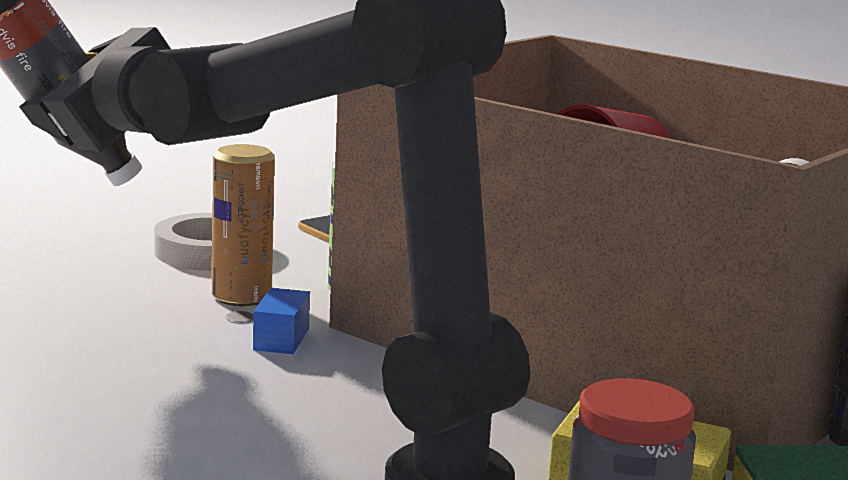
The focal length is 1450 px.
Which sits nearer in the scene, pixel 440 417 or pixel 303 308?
pixel 440 417

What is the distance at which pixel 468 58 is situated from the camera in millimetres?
847

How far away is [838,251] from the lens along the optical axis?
1001 millimetres

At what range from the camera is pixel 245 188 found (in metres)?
1.226

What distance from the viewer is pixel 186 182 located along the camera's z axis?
1632mm

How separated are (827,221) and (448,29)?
314 mm

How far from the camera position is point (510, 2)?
3148 mm

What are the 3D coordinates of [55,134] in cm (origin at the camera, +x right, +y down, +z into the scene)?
(-28.4, -8.1, 112.0)

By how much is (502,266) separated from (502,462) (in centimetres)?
21.3

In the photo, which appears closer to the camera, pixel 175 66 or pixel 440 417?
pixel 440 417

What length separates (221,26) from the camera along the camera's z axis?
265.2 centimetres

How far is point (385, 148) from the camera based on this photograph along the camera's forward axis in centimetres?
114.3

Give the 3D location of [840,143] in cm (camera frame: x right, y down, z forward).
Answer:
(34.9, -8.1, 121.4)

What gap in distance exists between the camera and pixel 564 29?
2829 millimetres

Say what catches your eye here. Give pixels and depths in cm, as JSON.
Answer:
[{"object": "jar", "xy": [632, 432], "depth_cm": 82.1}, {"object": "block", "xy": [281, 320], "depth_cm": 115.5}]

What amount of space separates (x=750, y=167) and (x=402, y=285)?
0.326 m

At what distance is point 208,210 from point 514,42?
1.313 feet

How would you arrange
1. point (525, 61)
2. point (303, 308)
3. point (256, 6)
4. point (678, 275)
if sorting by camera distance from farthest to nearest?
point (256, 6) → point (525, 61) → point (303, 308) → point (678, 275)
